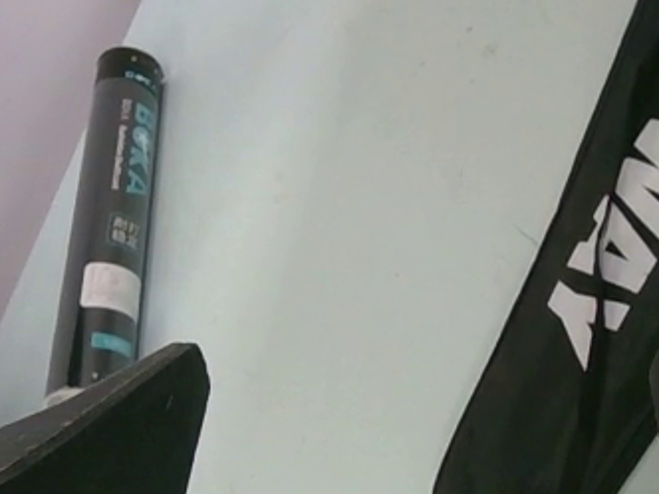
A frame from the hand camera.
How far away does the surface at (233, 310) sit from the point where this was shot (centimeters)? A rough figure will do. Around 65 cm.
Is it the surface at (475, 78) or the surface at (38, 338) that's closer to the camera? I'd say the surface at (475, 78).
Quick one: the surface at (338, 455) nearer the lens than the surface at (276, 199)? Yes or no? yes
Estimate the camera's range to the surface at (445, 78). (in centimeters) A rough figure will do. Close to 61 cm.
